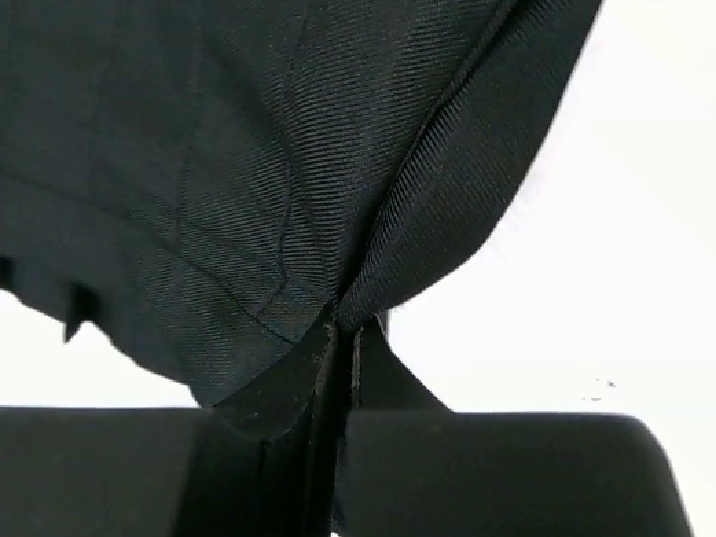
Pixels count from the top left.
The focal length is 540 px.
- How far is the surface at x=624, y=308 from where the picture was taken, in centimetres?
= 22.3
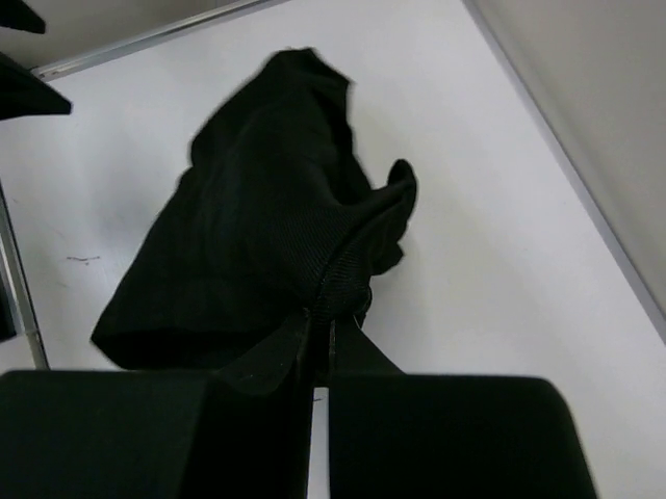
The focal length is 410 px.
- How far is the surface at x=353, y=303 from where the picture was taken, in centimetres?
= 12.4
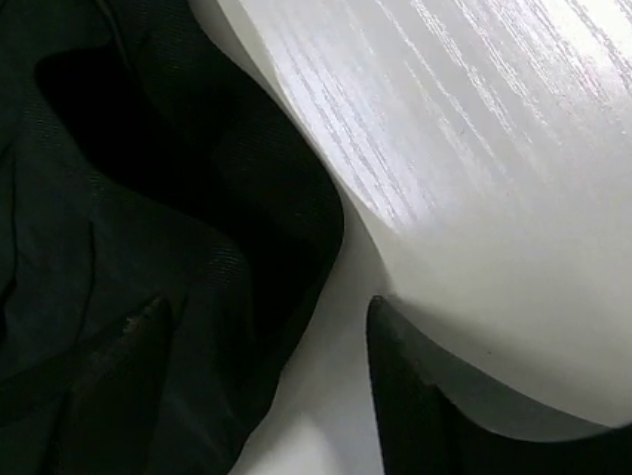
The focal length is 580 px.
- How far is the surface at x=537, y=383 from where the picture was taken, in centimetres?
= 13.1
